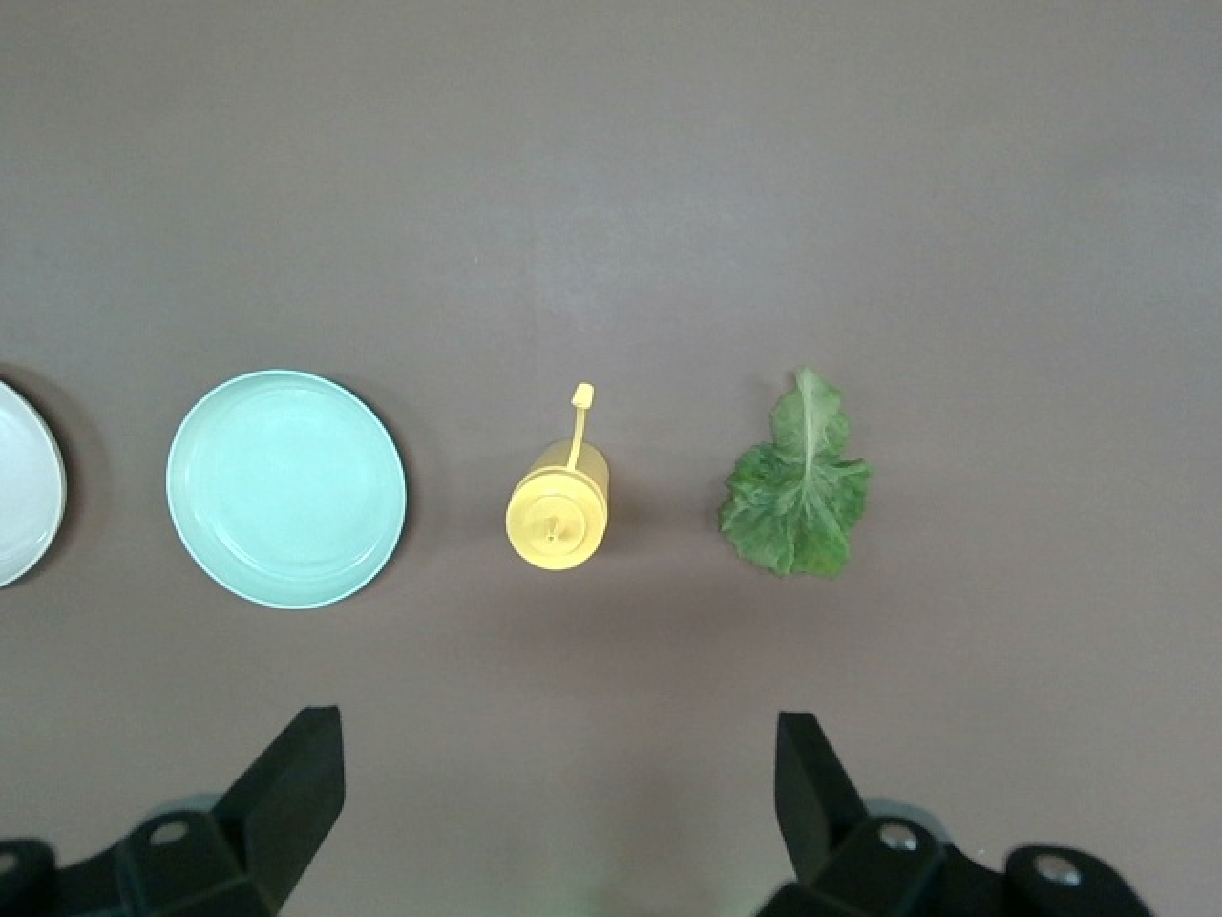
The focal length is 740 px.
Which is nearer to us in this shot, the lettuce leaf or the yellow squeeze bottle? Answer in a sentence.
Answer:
Looking at the lettuce leaf and the yellow squeeze bottle, the camera sits closer to the yellow squeeze bottle.
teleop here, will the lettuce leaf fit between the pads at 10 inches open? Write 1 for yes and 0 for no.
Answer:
1
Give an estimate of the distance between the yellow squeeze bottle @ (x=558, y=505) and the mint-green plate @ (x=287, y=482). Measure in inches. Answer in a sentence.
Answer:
Between the yellow squeeze bottle @ (x=558, y=505) and the mint-green plate @ (x=287, y=482), the distance is 11.6 inches.
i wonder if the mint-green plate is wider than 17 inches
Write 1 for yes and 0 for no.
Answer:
0
